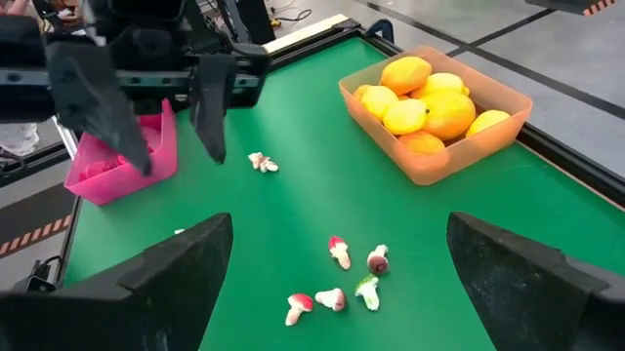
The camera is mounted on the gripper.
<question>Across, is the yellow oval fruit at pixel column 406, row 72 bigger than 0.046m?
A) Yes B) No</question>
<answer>A)</answer>
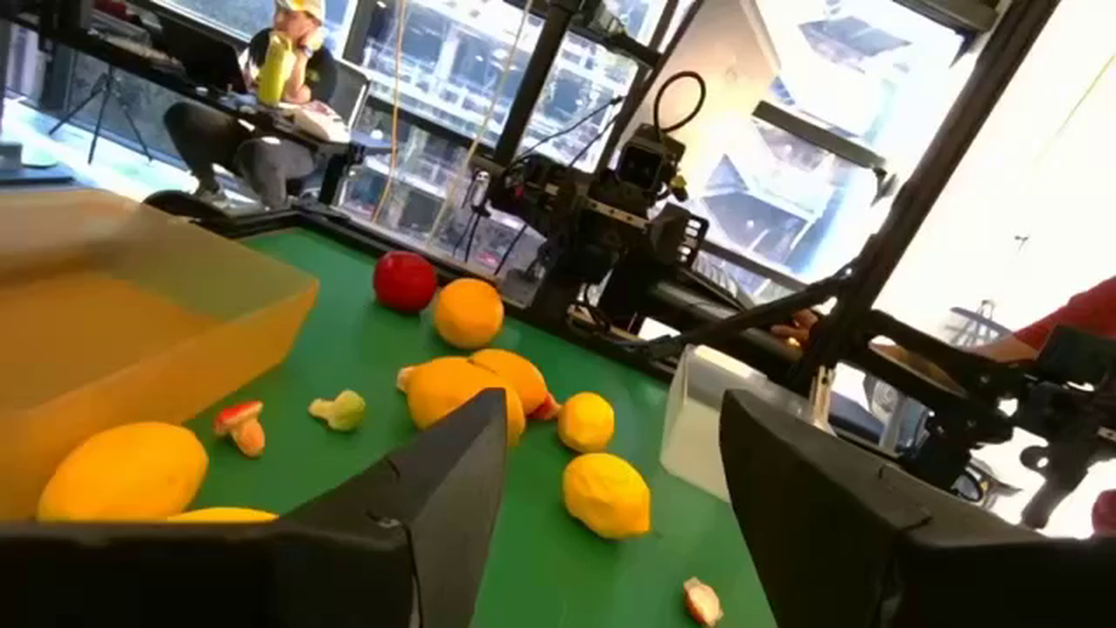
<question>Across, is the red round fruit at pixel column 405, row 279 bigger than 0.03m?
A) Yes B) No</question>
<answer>A)</answer>
